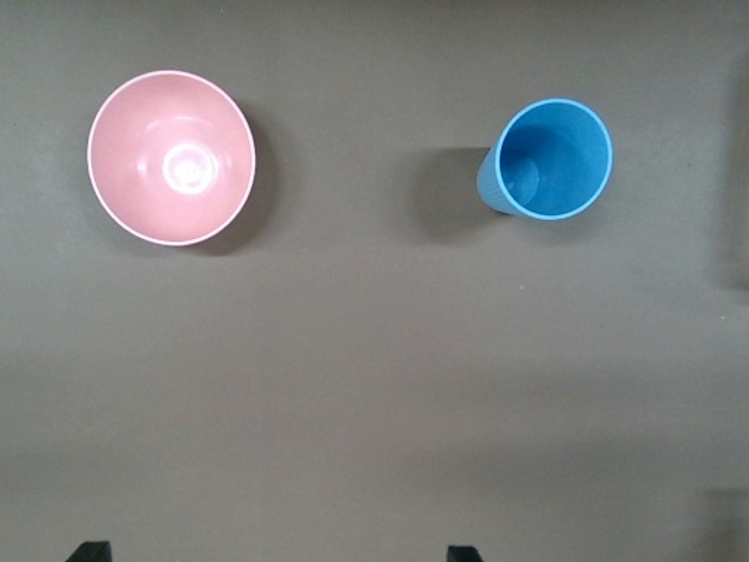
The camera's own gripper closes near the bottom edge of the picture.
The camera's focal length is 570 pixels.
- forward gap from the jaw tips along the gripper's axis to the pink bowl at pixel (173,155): 36 cm.
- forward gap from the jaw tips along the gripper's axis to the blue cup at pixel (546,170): 34 cm.
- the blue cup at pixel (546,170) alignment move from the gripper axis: 21 cm right, 17 cm up.
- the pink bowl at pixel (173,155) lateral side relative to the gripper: Left.
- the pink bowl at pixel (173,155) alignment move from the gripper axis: 12 cm left, 19 cm up.
